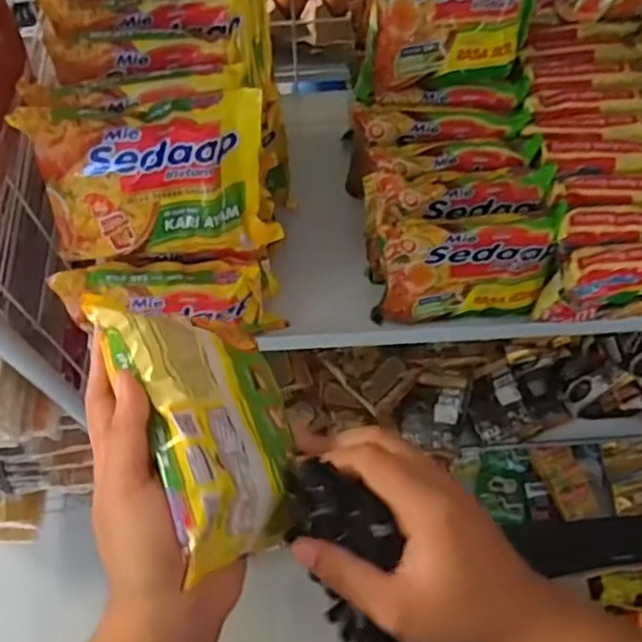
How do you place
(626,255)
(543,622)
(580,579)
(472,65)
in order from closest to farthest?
(543,622) → (626,255) → (472,65) → (580,579)

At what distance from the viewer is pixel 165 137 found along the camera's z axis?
418mm

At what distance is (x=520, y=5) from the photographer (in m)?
0.519

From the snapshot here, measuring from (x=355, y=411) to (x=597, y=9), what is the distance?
1.741ft

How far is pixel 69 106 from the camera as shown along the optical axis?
43.0 cm

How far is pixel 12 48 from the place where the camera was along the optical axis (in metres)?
0.511

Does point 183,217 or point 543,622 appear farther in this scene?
point 183,217

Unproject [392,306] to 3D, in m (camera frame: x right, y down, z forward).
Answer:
(0.058, -0.012, 0.537)

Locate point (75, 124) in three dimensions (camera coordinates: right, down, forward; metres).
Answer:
(-0.159, -0.127, 0.422)

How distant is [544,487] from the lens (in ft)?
4.018

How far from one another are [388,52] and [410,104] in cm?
4.9

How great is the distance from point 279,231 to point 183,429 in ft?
0.710

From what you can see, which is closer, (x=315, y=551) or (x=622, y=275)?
(x=315, y=551)

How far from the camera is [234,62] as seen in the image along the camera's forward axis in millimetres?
453

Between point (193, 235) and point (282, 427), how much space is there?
6.62 inches

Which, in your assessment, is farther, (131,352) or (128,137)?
(128,137)

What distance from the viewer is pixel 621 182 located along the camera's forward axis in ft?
1.687

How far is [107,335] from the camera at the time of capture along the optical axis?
12.75 inches

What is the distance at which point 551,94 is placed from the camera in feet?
1.806

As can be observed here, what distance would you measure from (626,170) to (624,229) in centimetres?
6.8

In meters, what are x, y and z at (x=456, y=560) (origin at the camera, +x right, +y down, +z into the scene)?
(0.062, 0.110, 0.300)

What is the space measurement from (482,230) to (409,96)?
143 mm

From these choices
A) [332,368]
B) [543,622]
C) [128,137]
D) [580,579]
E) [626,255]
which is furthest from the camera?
[332,368]
